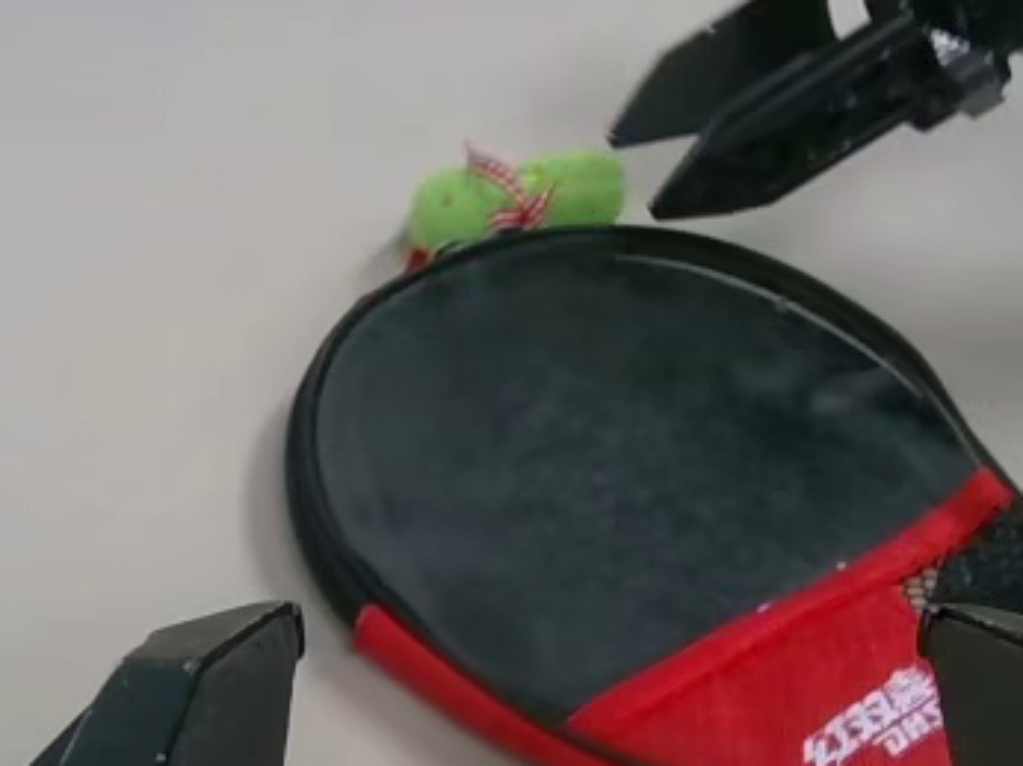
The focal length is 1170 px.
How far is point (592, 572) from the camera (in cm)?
27.1
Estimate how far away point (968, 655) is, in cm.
9.9
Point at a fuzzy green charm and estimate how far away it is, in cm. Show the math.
Pixel: (477, 199)
Endpoints: (412, 210), (621, 170)
Size in the image = √((621 - 412)² + (210 - 170)²) = 213 px
Actual size ≈ 7.1 cm
Depth = focal length · actual size / size in the image = 1170 · 7.1 / 213 = 39.0 cm
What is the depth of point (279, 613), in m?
0.10
